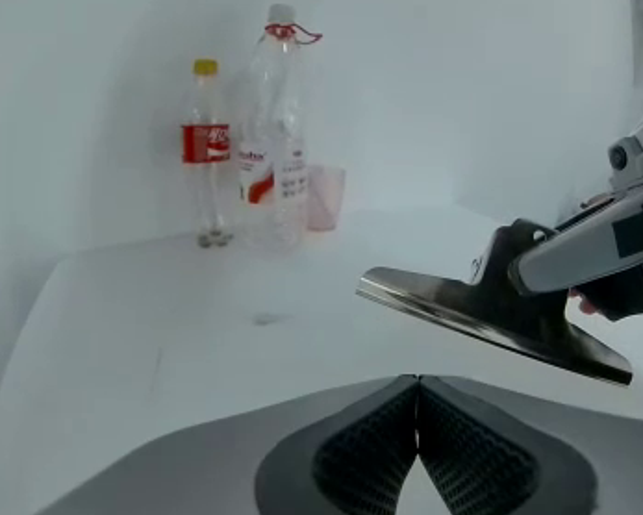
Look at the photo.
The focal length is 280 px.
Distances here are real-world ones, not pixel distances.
[request] Quick check: how far is the spot at 404,113 from the spot at 479,87? Reply in plain English.
[reply] 221 mm or so.
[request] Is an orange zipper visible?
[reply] No
[request] Does the spot at 343,371 appear deeper in the image than the spot at 163,123?
[reply] No
